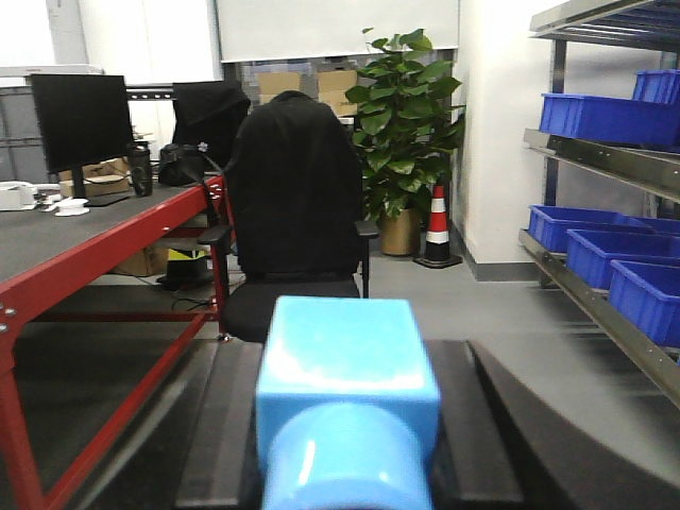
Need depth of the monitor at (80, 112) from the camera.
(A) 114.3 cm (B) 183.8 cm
(B) 183.8 cm
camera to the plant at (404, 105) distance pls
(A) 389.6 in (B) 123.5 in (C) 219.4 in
(B) 123.5 in
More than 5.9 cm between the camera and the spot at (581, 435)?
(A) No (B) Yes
(B) Yes
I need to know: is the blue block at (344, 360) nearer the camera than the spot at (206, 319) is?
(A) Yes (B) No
(A) Yes
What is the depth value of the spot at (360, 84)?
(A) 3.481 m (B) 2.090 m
(A) 3.481 m
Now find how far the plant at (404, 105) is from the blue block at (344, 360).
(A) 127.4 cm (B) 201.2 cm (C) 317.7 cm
(C) 317.7 cm
